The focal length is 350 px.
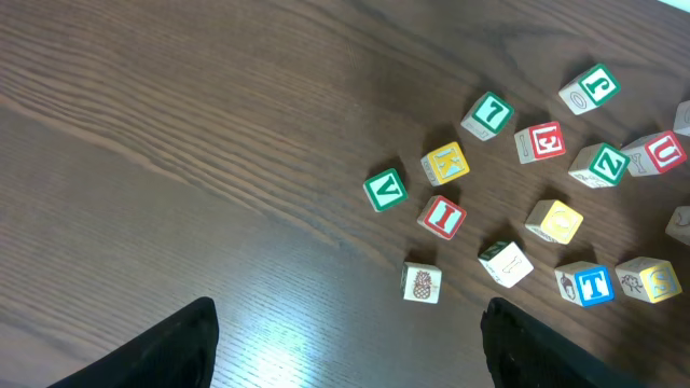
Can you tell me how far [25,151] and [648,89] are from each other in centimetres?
62.6

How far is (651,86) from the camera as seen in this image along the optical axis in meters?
0.347

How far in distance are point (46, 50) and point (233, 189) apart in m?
0.239

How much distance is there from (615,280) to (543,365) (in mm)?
357

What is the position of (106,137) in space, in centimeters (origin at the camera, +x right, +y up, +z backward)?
(-24.1, 5.7, -34.7)

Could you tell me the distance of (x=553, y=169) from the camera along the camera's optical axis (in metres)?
0.343

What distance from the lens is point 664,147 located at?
313 mm

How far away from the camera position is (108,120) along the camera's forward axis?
1.142 ft

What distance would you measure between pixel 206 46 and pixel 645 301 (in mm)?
500

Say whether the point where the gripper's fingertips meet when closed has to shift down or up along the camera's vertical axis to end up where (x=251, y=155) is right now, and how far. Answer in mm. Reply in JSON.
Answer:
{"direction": "up", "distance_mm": 72}

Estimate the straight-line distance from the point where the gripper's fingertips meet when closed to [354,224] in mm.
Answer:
247

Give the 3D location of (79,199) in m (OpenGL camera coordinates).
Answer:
(-0.266, -0.005, -0.344)

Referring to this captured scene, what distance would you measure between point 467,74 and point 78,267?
43.0 centimetres

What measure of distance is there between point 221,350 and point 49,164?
0.830 ft

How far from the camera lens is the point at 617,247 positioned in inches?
13.36

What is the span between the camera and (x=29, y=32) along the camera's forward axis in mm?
353

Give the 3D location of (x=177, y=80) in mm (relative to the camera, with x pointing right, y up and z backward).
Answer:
(-171, 115, -350)

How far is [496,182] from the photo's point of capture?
0.343 meters

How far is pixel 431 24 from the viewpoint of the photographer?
35.1 cm

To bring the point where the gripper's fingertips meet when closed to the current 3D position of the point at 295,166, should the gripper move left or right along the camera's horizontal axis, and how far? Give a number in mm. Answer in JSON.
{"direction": "left", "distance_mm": 49}

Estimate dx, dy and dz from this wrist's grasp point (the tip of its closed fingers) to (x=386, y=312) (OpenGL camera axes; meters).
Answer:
(0.039, -0.080, -0.243)

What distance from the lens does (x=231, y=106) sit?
0.348 metres
